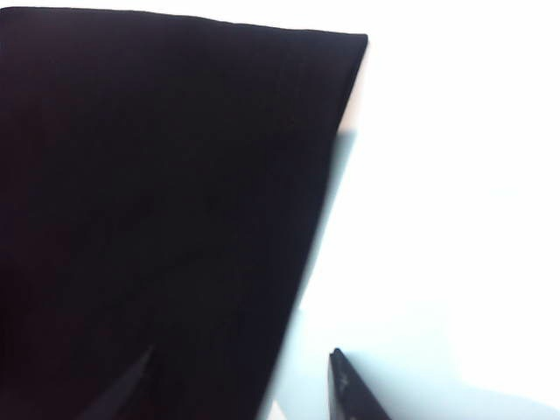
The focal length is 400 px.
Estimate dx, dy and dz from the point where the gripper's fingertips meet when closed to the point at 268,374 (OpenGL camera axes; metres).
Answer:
(0.004, -0.013, -0.026)

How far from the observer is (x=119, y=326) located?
13.7 centimetres

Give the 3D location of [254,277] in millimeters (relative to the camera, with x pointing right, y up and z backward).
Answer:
(-10, -22, -124)

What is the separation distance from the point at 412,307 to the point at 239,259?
54mm

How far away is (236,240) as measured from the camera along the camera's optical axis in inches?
5.03

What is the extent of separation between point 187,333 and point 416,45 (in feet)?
0.360

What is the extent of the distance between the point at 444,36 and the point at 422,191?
41 mm

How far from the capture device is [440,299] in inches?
4.01

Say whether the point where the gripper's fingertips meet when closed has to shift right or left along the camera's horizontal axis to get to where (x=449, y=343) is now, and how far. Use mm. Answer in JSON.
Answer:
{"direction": "right", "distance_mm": 50}

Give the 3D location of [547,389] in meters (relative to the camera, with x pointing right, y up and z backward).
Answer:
(0.059, -0.041, -0.090)

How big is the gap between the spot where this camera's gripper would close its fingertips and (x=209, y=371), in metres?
0.034

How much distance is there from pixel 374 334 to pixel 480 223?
40mm

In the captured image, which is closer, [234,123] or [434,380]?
[434,380]

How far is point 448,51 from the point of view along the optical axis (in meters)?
0.105

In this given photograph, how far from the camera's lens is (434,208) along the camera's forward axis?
0.104 m

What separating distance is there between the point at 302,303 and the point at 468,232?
0.050 meters

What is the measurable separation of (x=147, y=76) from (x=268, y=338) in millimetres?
106

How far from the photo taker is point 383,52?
4.48 inches

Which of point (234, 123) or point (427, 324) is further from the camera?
point (234, 123)

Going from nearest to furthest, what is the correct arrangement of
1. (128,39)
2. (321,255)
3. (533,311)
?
(533,311) → (321,255) → (128,39)

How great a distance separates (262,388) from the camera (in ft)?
0.398

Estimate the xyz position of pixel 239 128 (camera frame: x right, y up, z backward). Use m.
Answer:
(-0.015, 0.027, -0.134)

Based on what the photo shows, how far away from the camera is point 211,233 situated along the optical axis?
131 mm

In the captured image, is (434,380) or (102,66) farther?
(102,66)

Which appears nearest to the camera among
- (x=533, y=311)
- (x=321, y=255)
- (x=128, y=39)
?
(x=533, y=311)

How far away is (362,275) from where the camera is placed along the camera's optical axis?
11.2 cm
